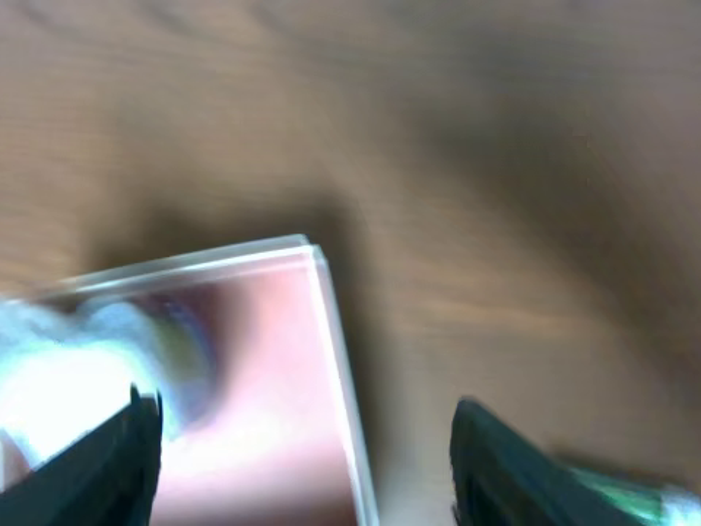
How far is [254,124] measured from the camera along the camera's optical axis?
360mm

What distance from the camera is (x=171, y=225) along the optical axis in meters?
0.346

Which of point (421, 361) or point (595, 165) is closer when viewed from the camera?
point (421, 361)

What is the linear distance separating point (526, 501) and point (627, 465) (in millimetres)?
319

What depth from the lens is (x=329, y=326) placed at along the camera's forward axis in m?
0.335

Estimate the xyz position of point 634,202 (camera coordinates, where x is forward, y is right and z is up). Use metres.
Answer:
(0.356, 0.201, 0.043)

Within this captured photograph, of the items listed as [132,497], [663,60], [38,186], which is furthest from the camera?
[663,60]

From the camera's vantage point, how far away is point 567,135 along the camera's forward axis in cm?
36.3

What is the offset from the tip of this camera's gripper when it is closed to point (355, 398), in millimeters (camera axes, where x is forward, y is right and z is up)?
(233, 12, -58)

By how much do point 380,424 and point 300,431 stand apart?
0.055 metres

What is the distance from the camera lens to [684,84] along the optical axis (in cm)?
37.2

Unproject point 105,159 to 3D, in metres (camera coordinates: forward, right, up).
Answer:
(0.353, -0.192, 0.081)

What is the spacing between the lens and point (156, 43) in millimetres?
370

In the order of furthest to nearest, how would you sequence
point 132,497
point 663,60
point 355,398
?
point 663,60
point 355,398
point 132,497

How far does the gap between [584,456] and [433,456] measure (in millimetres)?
99

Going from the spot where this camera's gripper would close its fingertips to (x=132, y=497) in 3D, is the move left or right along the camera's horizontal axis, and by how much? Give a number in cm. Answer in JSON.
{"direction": "left", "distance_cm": 2.9}

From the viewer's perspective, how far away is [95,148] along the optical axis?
1.164ft

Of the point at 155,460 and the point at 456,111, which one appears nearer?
the point at 155,460

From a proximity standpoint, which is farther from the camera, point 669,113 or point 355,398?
point 669,113

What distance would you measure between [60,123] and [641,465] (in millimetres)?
488

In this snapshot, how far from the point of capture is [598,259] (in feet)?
1.142

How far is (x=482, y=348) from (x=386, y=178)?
138 mm

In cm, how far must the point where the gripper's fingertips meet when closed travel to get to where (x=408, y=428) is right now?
24.8

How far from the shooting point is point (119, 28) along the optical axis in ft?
1.219

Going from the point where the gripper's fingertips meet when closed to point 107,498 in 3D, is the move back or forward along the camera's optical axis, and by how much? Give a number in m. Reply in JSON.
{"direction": "back", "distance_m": 0.026}

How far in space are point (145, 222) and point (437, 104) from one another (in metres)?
0.239

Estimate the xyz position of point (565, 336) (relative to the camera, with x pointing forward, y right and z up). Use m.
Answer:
(0.338, 0.146, -0.050)
